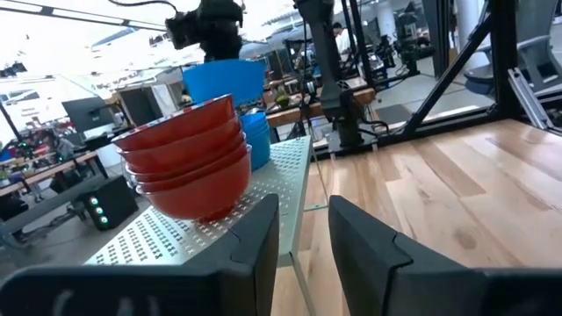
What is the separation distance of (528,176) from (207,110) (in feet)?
1.591

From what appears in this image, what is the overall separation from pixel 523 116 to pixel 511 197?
366 millimetres

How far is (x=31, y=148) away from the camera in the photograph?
3.188 meters

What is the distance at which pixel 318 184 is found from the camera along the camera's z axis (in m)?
0.643

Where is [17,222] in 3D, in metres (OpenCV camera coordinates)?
(-2.994, 0.697, 3.171)

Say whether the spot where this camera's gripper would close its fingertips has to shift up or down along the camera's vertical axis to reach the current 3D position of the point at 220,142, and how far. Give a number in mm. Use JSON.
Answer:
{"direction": "up", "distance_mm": 36}

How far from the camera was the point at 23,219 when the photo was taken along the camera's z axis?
3.197 meters

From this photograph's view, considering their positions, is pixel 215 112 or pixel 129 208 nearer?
pixel 215 112

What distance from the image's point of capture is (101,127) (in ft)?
12.479

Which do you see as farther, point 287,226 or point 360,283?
point 287,226

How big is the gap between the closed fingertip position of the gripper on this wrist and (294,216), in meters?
0.148

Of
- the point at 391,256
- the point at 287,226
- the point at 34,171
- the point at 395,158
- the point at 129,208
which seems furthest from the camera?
the point at 129,208

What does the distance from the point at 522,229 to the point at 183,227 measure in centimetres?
39.6

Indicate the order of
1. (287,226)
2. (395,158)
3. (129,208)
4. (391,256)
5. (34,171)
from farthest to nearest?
(129,208)
(34,171)
(395,158)
(287,226)
(391,256)

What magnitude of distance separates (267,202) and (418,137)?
720 mm

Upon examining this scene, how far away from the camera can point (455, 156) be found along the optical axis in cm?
56.8

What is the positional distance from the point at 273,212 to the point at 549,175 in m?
0.524

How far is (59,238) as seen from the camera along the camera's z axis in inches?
138.15

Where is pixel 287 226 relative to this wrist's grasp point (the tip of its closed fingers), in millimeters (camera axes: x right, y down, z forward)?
(-6, 37, 133)

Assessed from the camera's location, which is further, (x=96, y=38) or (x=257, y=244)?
(x=96, y=38)

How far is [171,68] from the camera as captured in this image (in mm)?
4669

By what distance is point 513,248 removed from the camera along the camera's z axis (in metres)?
0.316

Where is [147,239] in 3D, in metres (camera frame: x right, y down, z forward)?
(-0.142, 0.083, 0.297)

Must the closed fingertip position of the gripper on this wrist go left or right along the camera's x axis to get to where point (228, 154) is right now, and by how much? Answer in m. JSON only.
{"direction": "left", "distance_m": 0.061}

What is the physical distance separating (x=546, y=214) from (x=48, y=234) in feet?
16.312

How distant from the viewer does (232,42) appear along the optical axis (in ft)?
1.478

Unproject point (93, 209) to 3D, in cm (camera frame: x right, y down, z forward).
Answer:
(-226.2, 58.2, 336.5)
